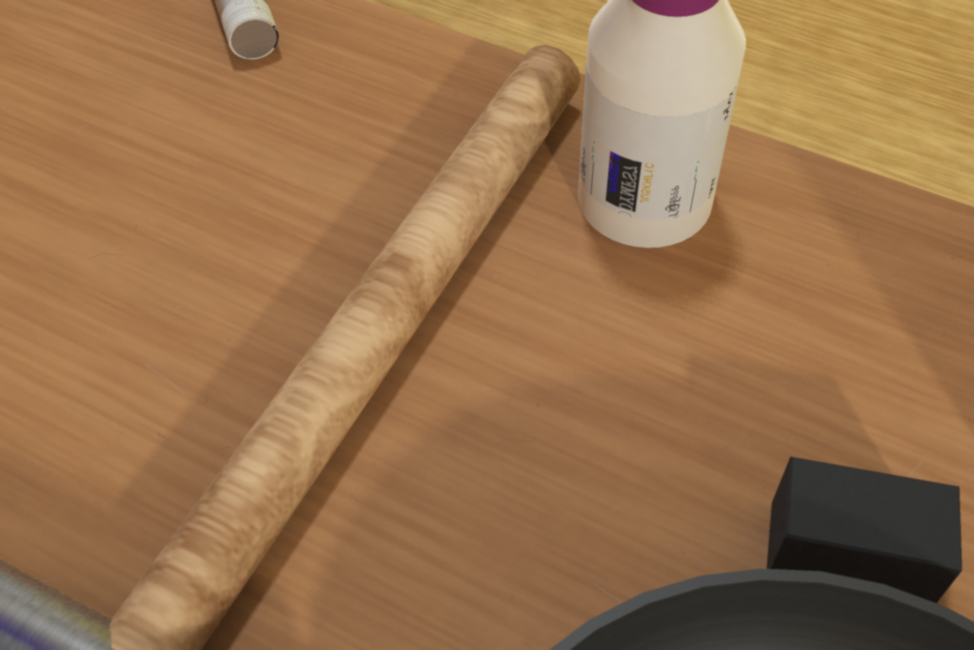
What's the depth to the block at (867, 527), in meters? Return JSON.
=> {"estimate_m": 0.301}
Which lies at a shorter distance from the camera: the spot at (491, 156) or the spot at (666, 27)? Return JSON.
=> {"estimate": "spot at (666, 27)"}
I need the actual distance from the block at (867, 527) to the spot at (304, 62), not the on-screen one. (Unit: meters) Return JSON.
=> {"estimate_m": 0.294}
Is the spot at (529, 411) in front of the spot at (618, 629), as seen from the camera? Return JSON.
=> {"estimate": false}
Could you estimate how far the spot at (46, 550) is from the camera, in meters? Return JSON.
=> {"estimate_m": 0.335}
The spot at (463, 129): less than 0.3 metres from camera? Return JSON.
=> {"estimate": false}
